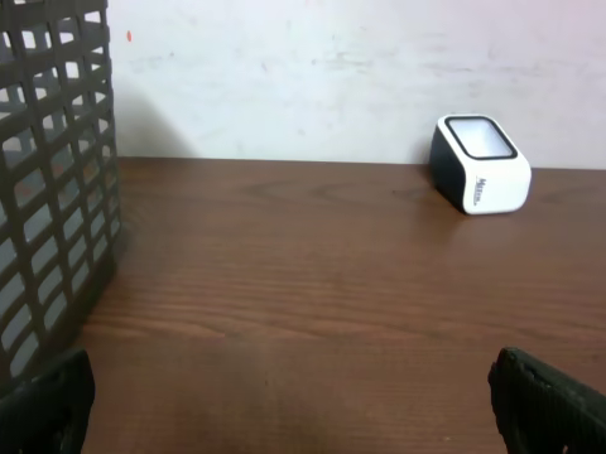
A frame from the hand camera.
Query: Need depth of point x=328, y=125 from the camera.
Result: 59.6 centimeters
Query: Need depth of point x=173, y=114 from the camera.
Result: 57.7 centimeters
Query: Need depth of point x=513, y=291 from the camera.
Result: 38.7 centimeters
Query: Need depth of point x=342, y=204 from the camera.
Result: 51.3 centimeters
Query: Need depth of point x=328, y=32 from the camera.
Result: 52.9 centimeters
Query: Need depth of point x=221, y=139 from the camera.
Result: 60.2 centimeters
